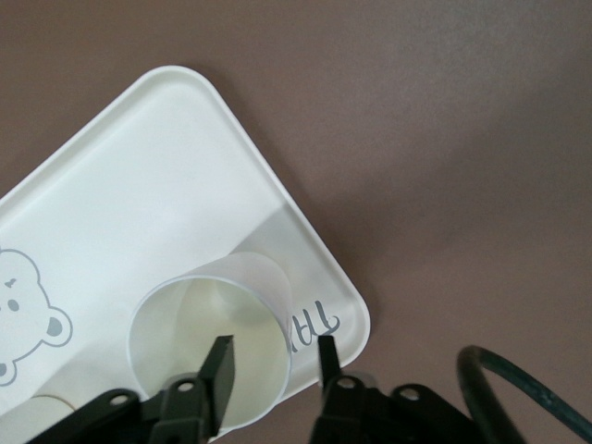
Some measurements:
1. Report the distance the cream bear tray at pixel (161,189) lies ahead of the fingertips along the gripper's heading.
3.2 inches forward.
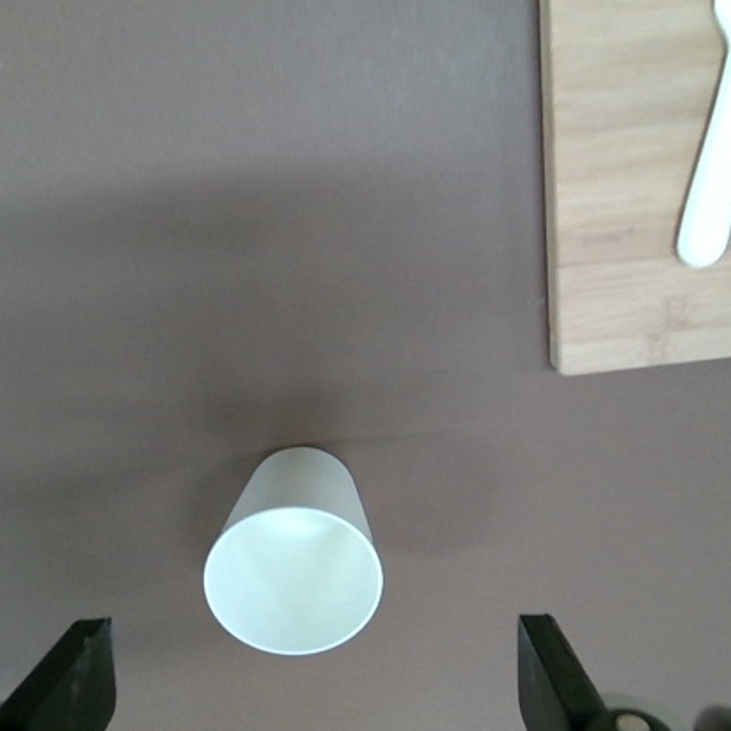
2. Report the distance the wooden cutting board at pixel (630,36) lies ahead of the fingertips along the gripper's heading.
5.7 inches forward.
